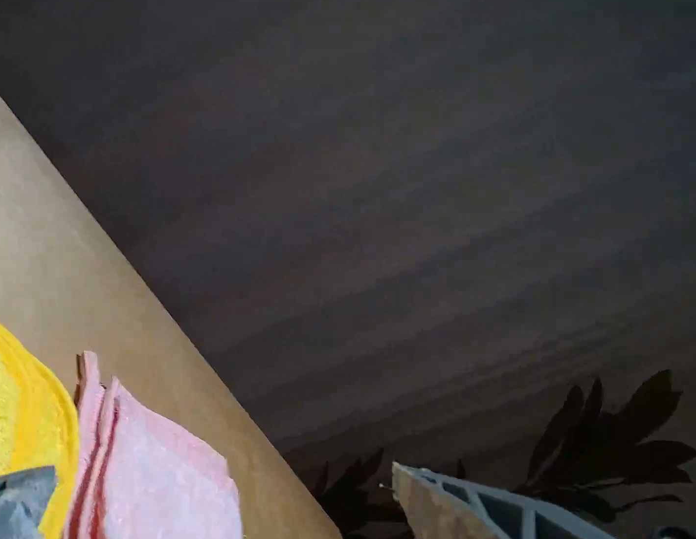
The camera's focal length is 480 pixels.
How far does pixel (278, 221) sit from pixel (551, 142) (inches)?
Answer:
22 inches
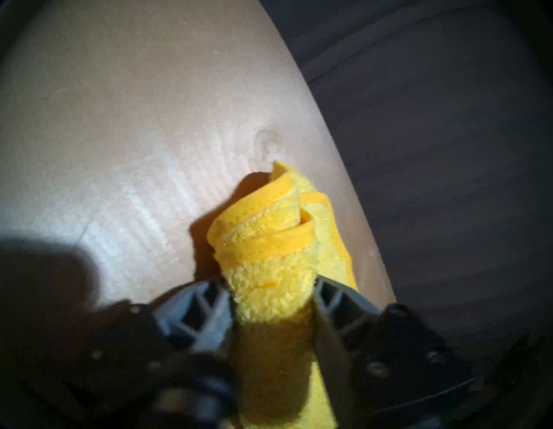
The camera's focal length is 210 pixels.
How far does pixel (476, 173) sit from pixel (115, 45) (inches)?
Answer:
39 inches
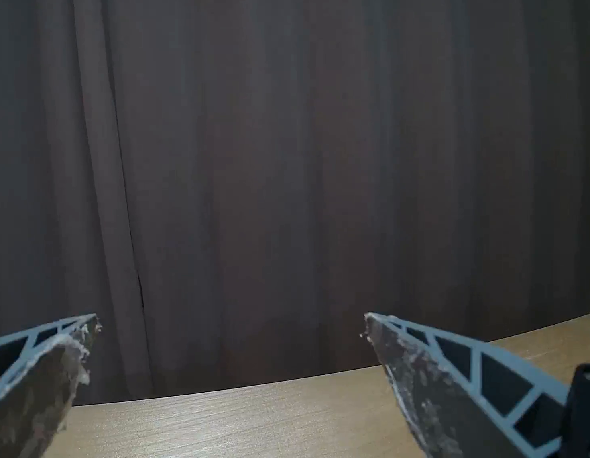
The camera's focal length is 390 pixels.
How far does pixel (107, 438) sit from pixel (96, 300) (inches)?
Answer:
24 inches
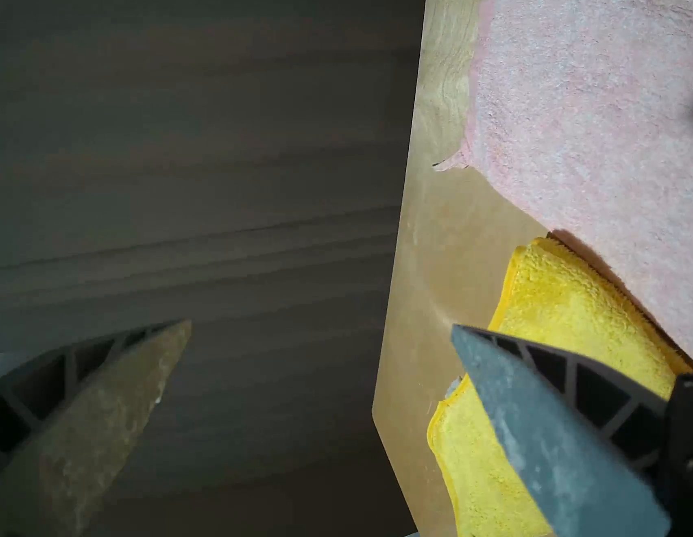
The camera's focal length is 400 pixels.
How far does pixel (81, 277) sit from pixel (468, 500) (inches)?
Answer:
43 inches
